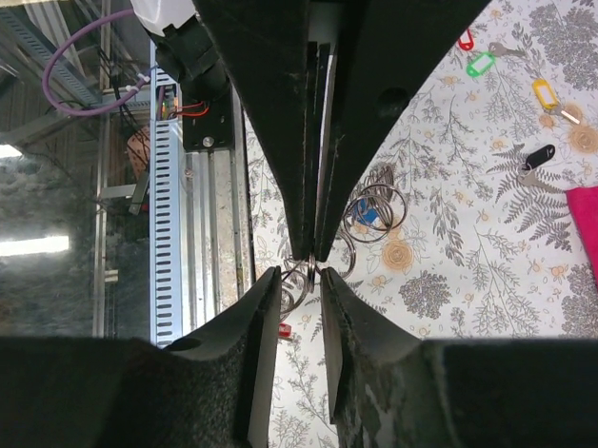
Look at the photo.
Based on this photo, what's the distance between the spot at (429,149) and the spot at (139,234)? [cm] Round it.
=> 41 cm.
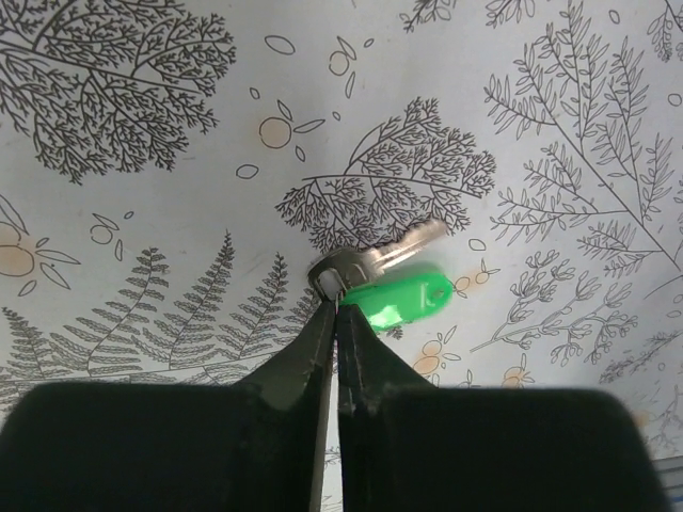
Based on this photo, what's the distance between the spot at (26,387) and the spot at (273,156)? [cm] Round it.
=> 11 cm.
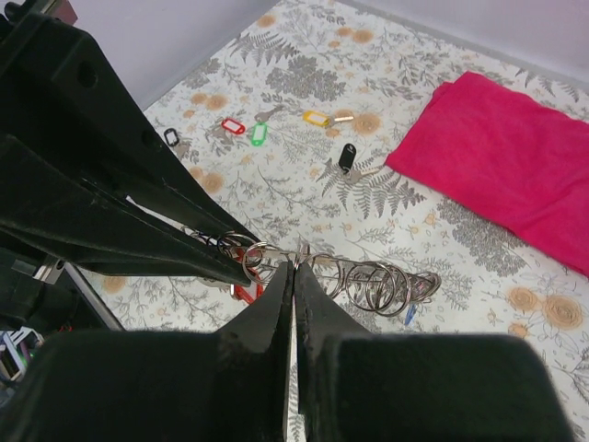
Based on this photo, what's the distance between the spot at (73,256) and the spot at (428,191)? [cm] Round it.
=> 45 cm.
